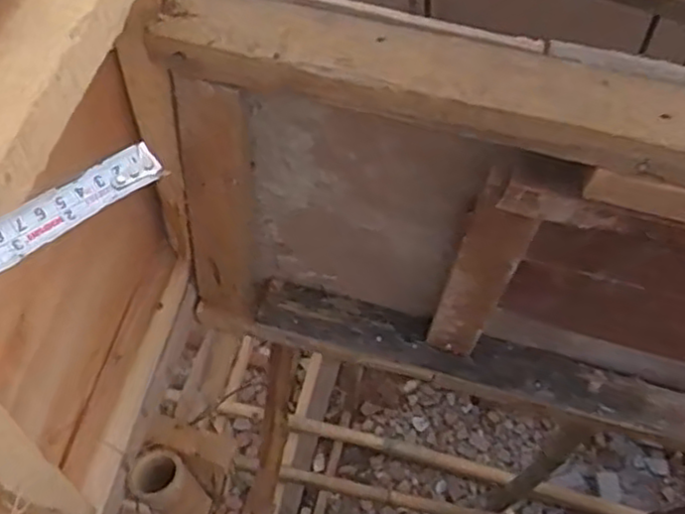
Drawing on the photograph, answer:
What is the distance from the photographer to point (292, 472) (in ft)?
8.286

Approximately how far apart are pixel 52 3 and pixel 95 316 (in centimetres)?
38.9

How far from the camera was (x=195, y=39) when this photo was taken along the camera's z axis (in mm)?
499

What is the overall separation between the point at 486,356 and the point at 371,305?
0.147 metres

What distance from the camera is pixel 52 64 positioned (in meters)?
0.383

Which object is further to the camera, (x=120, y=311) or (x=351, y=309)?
(x=351, y=309)

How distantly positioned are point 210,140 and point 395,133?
15.5 cm

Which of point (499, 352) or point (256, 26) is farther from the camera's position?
point (499, 352)

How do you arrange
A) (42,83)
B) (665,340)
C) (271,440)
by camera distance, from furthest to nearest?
(271,440)
(665,340)
(42,83)

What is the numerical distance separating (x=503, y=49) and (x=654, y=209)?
0.508ft

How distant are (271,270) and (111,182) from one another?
1.715ft

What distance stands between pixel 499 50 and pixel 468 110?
5.0 cm

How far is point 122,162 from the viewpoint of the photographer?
0.332m

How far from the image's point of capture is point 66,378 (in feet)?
2.256

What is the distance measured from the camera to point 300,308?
2.834 ft

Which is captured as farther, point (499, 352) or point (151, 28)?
point (499, 352)

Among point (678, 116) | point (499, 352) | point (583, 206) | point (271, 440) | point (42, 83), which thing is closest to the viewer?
point (42, 83)

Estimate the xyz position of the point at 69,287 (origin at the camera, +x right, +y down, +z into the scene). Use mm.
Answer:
(-245, 27, 641)

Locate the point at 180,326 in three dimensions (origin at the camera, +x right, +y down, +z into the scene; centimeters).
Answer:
(-19.5, 8.4, 86.1)

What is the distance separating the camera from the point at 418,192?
0.660 meters

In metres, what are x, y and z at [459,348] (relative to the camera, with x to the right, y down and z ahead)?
(0.134, 0.105, 0.826)

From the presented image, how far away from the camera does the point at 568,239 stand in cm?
65.0

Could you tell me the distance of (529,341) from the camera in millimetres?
826
